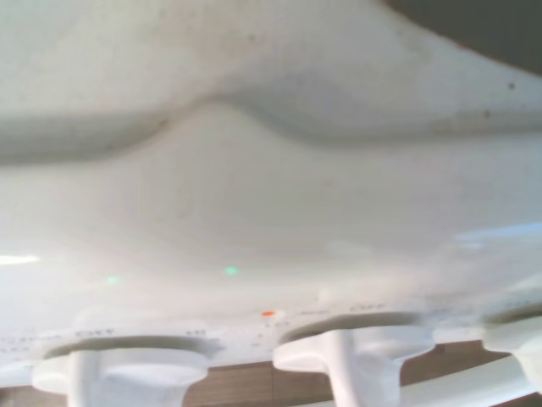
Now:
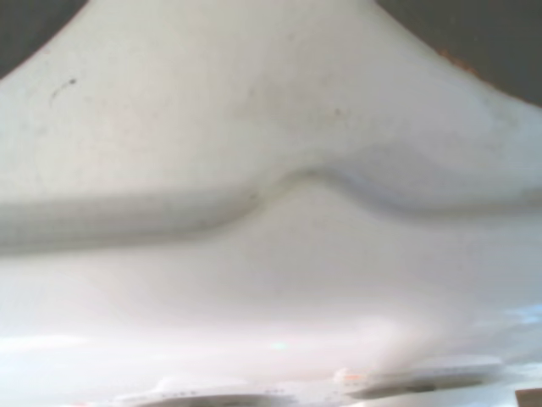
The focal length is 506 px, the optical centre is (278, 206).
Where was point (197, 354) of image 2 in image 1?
[102, 280]
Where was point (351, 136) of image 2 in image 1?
[265, 64]
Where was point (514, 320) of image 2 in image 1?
[418, 246]
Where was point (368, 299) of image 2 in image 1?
[275, 223]
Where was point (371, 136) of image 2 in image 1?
[285, 64]
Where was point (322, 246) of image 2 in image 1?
[228, 169]
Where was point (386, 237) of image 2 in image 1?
[293, 161]
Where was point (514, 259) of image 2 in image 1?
[417, 184]
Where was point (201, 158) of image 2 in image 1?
[108, 81]
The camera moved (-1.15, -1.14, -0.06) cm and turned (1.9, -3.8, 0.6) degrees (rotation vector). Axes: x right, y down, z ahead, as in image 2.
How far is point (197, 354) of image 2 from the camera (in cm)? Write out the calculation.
In image 1: (102, 280)
Lens distortion: small
Corrected for the turn = (102, 280) rotated by (-1.9, 3.8, -0.6) degrees = (139, 297)
Shift in x = 139 - 197 = -58 px
Pixels from centre = 139 - 278 = -139 px
Depth = (focal length * move right - pixels from centre * move ahead) / shift = (506 * (-1.15) - (-139) * (-0.06)) / (-58) = (-581.9 - 8.34) / (-58) = -590.24 / (-58) = 10.2 cm
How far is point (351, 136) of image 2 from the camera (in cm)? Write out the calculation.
In image 1: (265, 64)
Lens distortion: small
Corrected for the turn = (265, 64) rotated by (-1.9, 3.8, -0.6) degrees = (297, 82)
Shift in x = 297 - 351 = -54 px
Pixels from centre = 297 - 278 = 19 px
Depth = (focal length * move right - pixels from centre * move ahead) / shift = (506 * (-1.15) - 19 * (-0.06)) / (-54) = (-581.9 - (-1.14)) / (-54) = -580.76 / (-54) = 10.8 cm
